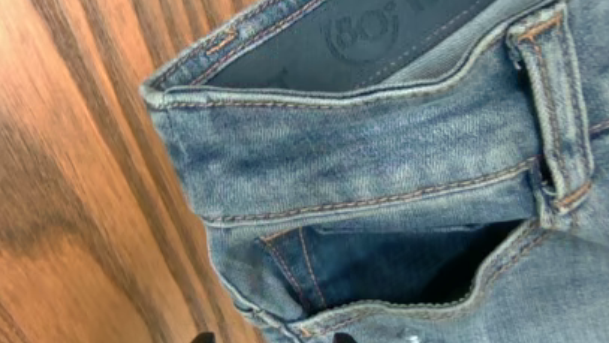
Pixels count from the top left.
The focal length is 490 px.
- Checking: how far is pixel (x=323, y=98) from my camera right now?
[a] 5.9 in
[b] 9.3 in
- [a] 5.9 in
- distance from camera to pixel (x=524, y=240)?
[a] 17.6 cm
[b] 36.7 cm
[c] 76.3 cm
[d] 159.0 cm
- [a] 17.6 cm
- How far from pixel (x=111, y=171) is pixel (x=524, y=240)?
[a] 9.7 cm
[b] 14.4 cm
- [b] 14.4 cm
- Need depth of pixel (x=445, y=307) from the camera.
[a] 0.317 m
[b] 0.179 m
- [b] 0.179 m
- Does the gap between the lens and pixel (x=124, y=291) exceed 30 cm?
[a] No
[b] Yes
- [a] No
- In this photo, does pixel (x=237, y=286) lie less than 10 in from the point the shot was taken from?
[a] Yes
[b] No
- [a] Yes
